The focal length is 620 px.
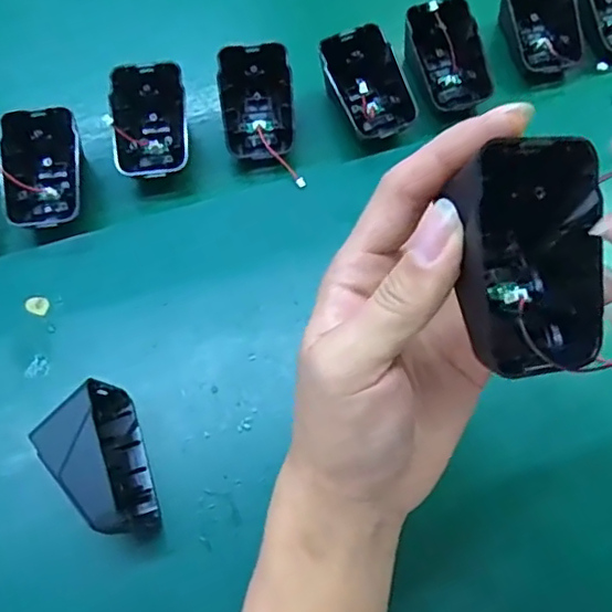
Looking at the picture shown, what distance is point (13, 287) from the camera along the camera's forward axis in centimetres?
35.2

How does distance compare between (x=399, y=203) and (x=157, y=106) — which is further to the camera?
(x=157, y=106)

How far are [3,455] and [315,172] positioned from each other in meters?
0.238

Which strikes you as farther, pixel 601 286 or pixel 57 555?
pixel 57 555

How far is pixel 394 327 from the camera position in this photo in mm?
192

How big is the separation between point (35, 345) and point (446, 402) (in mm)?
224

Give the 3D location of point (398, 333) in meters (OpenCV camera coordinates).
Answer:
(0.029, 0.008, 0.192)

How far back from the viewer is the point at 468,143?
18.8 cm

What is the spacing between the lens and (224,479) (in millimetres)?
307

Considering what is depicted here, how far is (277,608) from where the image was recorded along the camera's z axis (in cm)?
22.1

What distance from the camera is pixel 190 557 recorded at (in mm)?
295

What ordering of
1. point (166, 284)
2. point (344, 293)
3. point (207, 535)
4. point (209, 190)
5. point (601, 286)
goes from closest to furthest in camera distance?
point (601, 286) → point (344, 293) → point (207, 535) → point (166, 284) → point (209, 190)

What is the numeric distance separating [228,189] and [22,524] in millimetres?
221

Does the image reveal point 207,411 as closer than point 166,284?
Yes

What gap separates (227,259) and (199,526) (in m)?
0.148

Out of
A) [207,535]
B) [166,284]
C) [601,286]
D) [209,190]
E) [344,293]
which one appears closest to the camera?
[601,286]

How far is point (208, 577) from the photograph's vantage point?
0.951ft

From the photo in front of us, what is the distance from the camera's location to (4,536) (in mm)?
305

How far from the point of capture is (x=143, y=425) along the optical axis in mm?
317

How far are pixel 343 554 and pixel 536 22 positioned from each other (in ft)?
1.236

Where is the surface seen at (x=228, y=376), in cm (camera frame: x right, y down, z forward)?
(-4.1, 3.7, 32.8)

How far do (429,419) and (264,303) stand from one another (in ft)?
0.444

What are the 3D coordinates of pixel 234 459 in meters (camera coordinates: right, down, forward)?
(-0.036, 0.077, 0.312)
